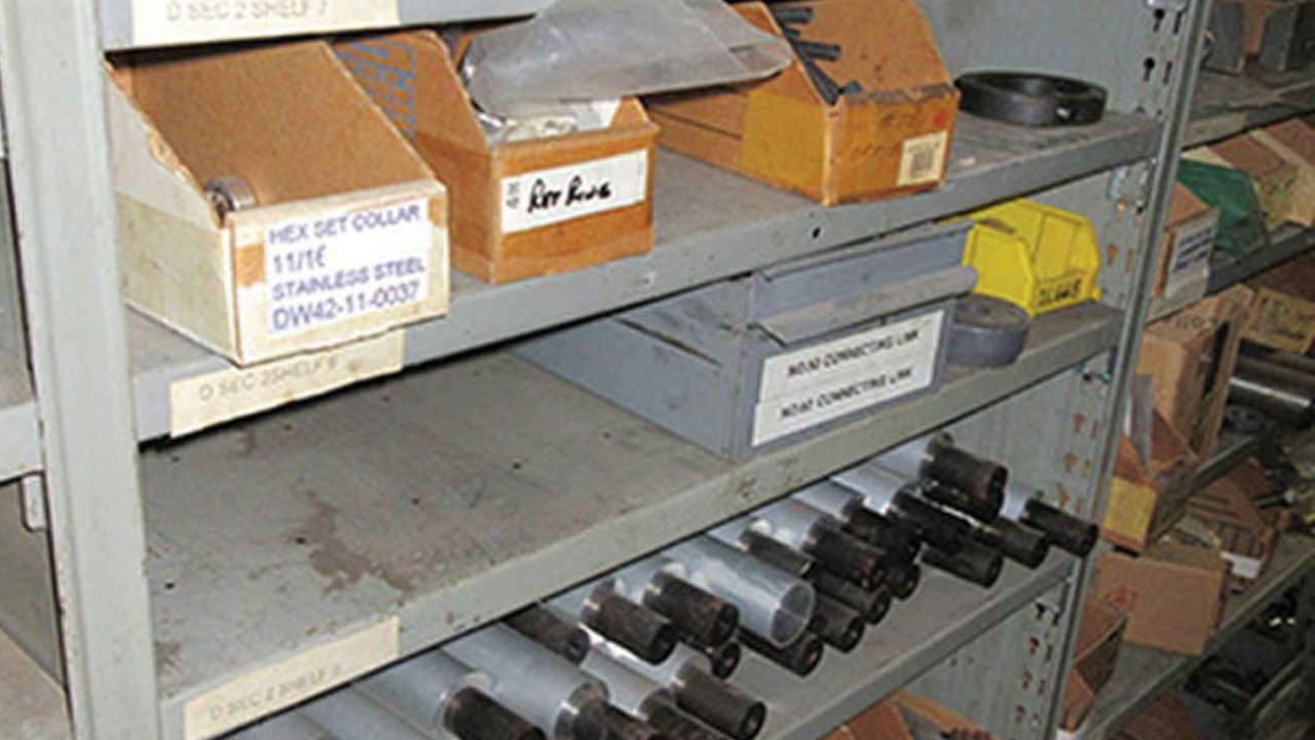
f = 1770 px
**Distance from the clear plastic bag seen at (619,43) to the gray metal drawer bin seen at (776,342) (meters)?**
0.38

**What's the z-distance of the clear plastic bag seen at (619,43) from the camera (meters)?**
1.22

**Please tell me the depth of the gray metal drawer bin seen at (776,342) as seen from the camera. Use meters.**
1.52

